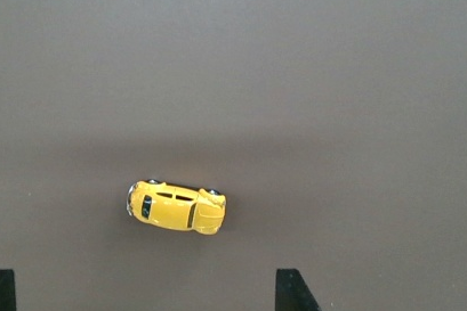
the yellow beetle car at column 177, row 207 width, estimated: 0.050 meters.
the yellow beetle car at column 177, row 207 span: 0.108 meters.
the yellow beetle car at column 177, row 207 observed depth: 0.478 meters.
